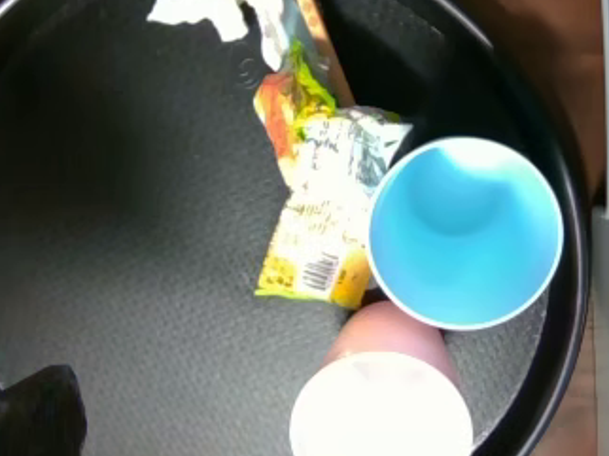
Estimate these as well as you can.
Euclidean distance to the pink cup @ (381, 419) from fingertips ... 174 millimetres.
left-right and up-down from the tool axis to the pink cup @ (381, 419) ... 6 millimetres to the left; 123 millimetres down.
